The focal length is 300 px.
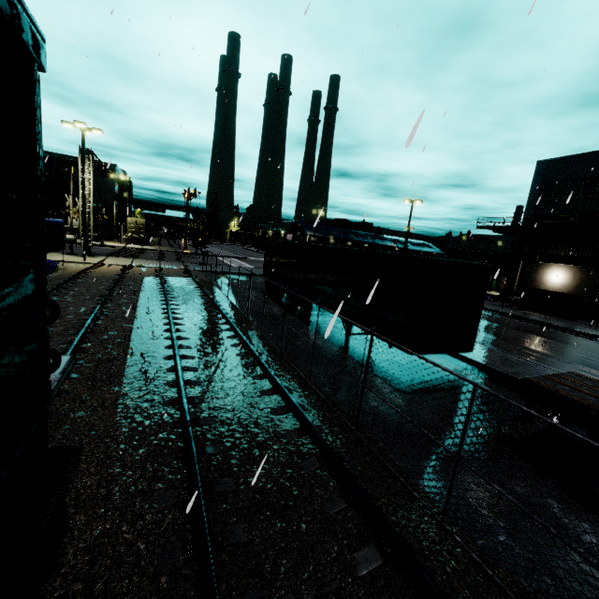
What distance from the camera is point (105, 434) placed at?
503cm

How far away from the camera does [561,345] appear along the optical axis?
16.0m

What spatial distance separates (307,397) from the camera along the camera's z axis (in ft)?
22.7

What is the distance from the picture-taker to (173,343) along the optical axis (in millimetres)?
8797

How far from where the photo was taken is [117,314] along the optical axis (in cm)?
1121

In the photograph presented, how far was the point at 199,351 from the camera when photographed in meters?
8.75

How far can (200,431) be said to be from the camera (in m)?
5.25

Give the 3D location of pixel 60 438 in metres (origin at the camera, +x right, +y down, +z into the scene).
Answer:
(-3.75, 2.18, 4.70)

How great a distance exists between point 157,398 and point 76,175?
3151 inches

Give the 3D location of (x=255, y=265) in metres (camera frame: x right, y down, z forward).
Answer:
(-6.05, -4.65, 40.75)

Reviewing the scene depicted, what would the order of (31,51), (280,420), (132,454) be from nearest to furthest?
(31,51) → (132,454) → (280,420)

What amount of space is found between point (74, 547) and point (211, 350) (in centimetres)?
579

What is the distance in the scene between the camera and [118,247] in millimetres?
41500

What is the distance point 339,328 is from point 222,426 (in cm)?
989

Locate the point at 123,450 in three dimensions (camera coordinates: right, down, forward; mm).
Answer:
(-2787, 2387, 4730)

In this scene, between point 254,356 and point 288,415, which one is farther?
point 254,356

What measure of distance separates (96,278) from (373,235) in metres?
65.6

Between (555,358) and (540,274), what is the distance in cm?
2324

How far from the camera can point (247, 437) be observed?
5.27 meters

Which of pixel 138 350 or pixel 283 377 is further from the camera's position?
pixel 138 350

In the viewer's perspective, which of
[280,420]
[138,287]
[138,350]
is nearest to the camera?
[280,420]

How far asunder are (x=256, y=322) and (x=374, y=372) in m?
5.82

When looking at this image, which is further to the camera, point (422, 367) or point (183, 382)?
point (422, 367)
